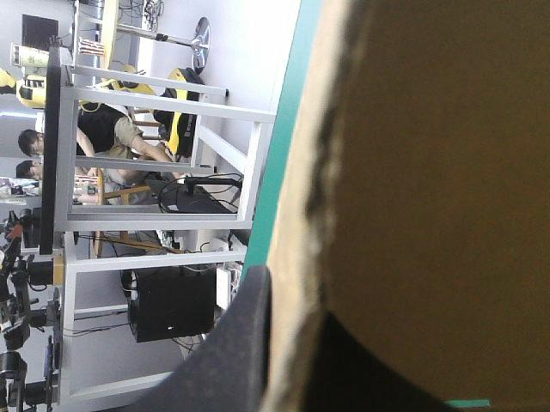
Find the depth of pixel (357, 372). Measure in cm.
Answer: Approximately 7 centimeters
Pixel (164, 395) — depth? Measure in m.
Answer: Approximately 0.06 meters
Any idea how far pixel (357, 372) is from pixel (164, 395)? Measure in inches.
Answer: Approximately 1 inch
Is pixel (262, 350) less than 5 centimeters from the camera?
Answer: No
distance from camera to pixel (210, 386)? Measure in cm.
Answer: Approximately 6 centimeters
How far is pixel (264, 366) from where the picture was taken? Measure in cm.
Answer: Approximately 7 centimeters
